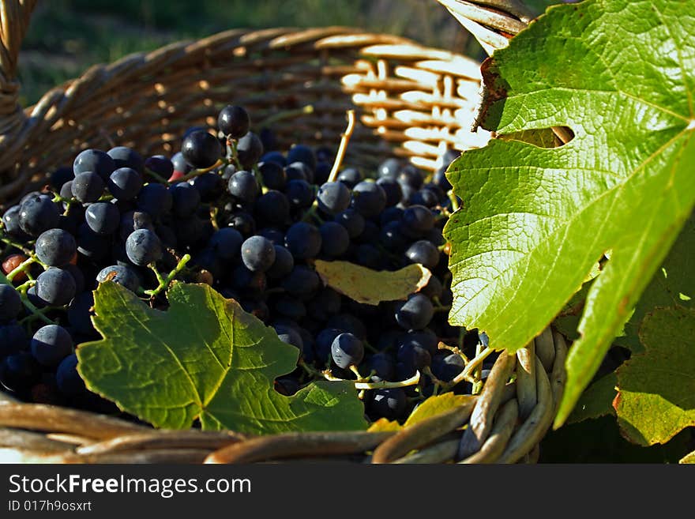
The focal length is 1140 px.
### Depth reading at the surface at (264, 215), in m?
0.458

### Depth reading at the single grape located at (81, 314), in m?
0.399

### Depth reading at the grape stem located at (343, 146), in m?
0.476

### Depth reading at the dark purple grape located at (51, 345), in m?
0.377

### Depth reading at the green leaf located at (204, 367), in m?
0.361

### Depth reading at the surface at (490, 272), in m?
0.370

### Estimate the camera's range to the surface at (144, 123). [m]
0.575

